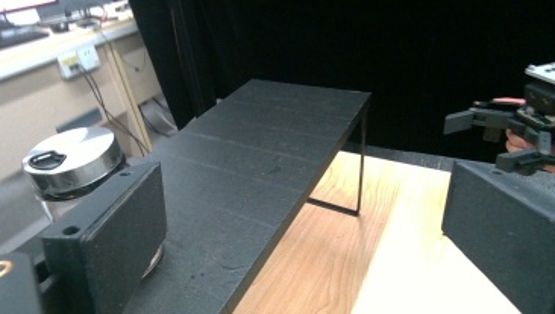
Check which of pixel [28, 141] and pixel [407, 311] is farther from the camera. pixel [28, 141]
Is the gap between the camera and pixel [405, 313] smaller than 10 inches? nope
For this photo, is pixel [26, 122] or pixel [166, 117] closer to the camera? pixel [26, 122]
Compute the norm of the vector from pixel [106, 258] to pixel [405, 313]. Give it in inches. Roughly is fine. ~19 inches
Report the depth value at pixel [106, 258]. Give it in inches. Roughly is fine. ~3 inches
